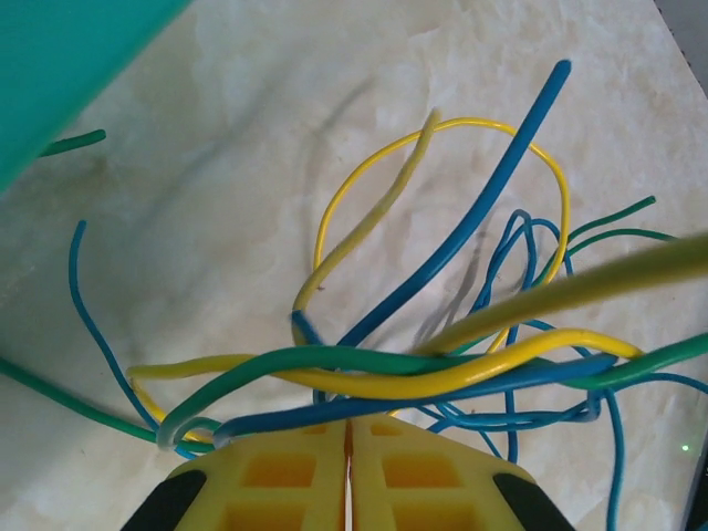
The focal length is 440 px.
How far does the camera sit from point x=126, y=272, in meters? about 0.138 meters
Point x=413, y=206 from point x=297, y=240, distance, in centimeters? about 5.9 centimeters
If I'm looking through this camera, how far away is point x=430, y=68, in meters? about 0.210 meters
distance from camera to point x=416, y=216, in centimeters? about 19.7 centimeters
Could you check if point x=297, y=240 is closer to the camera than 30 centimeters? yes
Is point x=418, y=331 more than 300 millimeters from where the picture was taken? no
